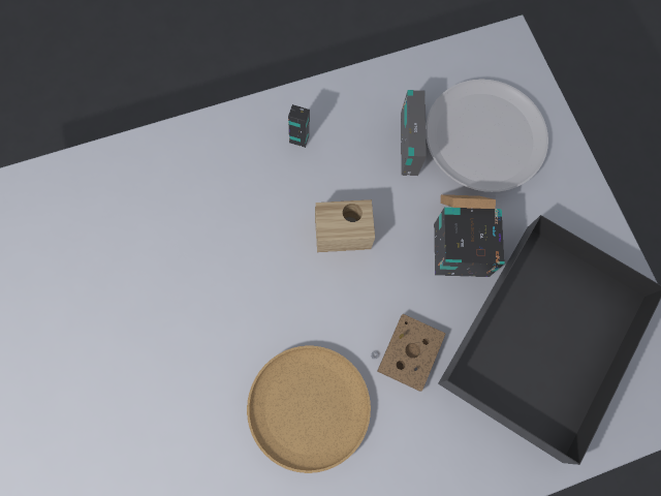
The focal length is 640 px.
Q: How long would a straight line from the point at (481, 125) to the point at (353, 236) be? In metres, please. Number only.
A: 0.388
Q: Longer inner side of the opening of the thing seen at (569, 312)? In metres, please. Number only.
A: 0.358
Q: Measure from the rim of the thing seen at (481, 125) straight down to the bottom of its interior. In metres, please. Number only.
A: 0.015
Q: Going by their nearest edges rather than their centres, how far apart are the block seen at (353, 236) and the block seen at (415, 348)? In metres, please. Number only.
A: 0.141
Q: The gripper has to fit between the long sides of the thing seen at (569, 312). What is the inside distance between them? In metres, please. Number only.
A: 0.256
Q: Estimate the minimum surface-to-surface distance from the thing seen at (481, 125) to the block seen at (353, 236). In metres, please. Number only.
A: 0.170
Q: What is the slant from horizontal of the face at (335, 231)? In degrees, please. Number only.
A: 0
